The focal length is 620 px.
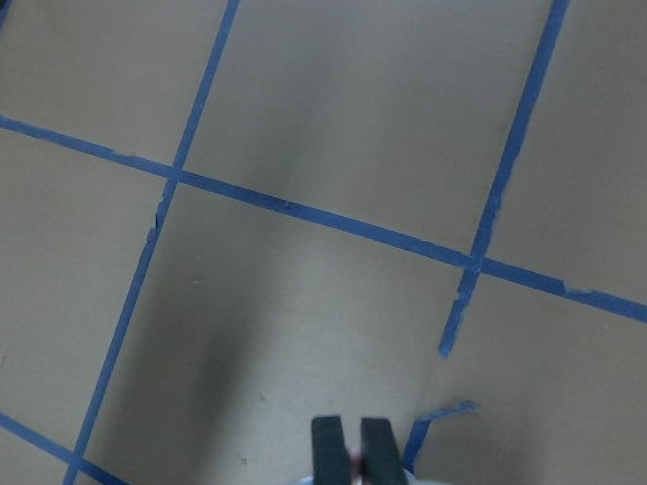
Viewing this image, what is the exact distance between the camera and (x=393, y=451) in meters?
0.141

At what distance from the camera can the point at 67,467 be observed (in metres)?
0.485

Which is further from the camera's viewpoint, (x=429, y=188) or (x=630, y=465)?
(x=429, y=188)

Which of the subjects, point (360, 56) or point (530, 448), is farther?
point (360, 56)

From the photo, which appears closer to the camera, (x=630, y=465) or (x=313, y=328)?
(x=630, y=465)

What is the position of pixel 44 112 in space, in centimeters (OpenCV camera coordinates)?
(-24.7, -11.5, 54.1)

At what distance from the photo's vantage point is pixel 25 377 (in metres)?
0.509

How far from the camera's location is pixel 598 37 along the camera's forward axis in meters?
0.398

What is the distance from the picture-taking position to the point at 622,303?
1.230 ft

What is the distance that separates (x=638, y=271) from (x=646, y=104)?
4.05 inches

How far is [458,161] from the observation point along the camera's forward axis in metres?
0.417

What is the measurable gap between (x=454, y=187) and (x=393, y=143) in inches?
2.11

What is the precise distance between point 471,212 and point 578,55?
12.1 cm

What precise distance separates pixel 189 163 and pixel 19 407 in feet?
0.814

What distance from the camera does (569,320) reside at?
0.383m

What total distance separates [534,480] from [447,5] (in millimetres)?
316

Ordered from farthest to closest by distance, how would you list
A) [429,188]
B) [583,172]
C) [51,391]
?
[51,391]
[429,188]
[583,172]

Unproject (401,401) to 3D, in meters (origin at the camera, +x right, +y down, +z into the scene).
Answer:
(0.051, 0.104, 0.409)

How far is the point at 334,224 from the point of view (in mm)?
439

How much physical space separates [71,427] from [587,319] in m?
0.389

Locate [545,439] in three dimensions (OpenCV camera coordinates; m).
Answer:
(0.133, 0.118, 0.379)

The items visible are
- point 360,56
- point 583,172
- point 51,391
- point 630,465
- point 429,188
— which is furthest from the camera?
point 51,391

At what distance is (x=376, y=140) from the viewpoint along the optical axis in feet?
1.436
